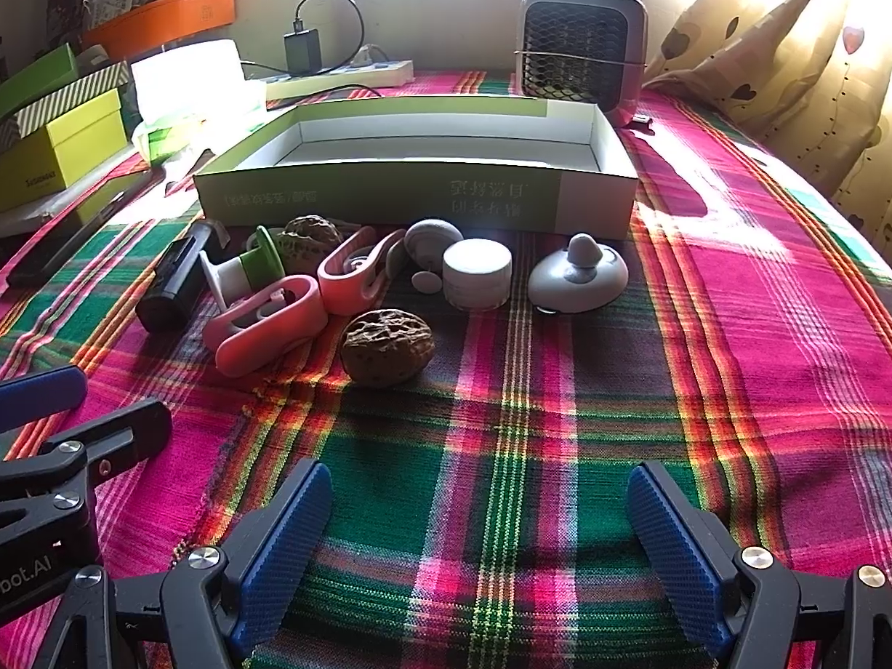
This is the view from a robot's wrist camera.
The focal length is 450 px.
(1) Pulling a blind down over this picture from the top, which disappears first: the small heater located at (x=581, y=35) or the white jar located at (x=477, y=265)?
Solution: the small heater
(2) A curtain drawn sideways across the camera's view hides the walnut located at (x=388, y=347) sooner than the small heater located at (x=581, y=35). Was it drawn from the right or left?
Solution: left
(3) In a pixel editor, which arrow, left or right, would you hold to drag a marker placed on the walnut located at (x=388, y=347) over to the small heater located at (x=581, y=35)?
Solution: right
